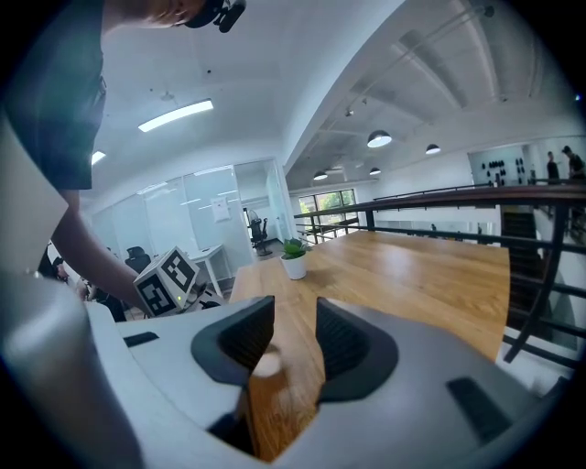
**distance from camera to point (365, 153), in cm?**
555.1 centimeters

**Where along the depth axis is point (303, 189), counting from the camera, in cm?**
549.1 centimeters

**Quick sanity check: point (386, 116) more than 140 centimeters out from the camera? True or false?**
True

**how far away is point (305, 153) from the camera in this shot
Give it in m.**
4.969 meters

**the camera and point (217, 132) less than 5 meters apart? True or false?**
True

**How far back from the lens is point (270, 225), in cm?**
559.8 centimeters

